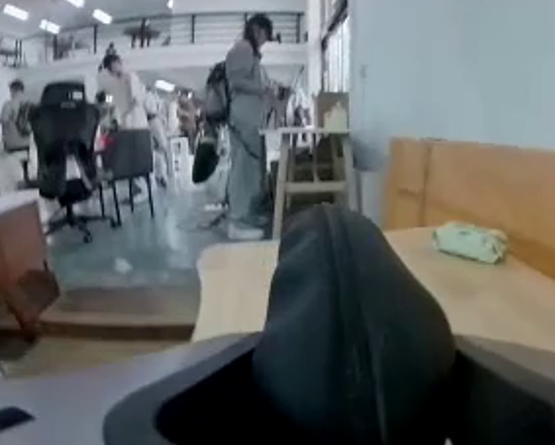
Operator: Is the spot at <232, 126> at less than 1.3 meters from the camera?
Robot: no
Operator: Do you think the spot at <371, 193> or the spot at <144, 251> is closer to the camera?
Robot: the spot at <371, 193>
Operator: Depth estimate for the spot at <479, 189>, please.
Robot: 0.7 meters
Operator: In this picture, how far from the camera is the spot at <238, 216>?
Robot: 2.2 meters
Operator: How far back from the lens is the spot at <100, 185>?
Robot: 2.1 meters
Operator: Please determine how far apart the spot at <475, 247> and the spot at <100, 185> are.
Robot: 2.4 meters
Operator: what is distance of the spot at <475, 247> to the camera
Robot: 0.6 meters
Operator: Length of the straight line joining the spot at <144, 251> and the spot at <238, 216>?
Robot: 0.7 meters
